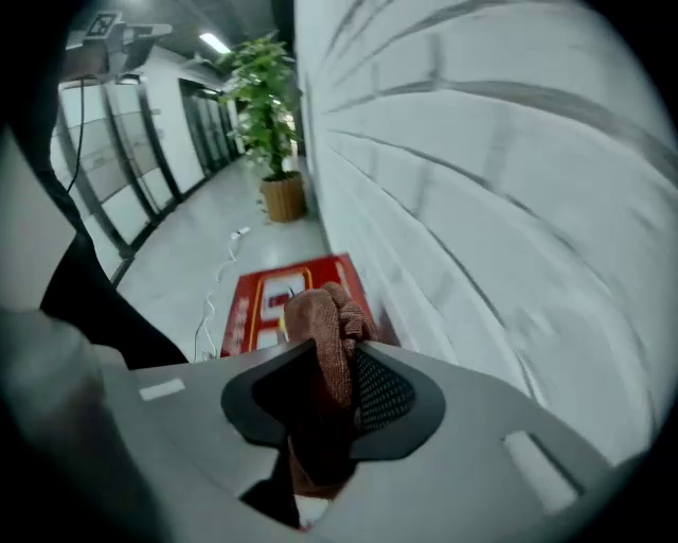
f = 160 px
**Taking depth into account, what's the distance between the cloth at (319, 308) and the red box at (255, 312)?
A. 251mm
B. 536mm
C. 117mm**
C. 117mm

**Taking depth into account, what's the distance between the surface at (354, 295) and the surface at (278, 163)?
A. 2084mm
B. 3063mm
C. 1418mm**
C. 1418mm

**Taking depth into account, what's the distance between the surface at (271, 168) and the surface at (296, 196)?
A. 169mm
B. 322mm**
B. 322mm

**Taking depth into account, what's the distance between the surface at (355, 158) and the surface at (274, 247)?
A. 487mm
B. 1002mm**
B. 1002mm

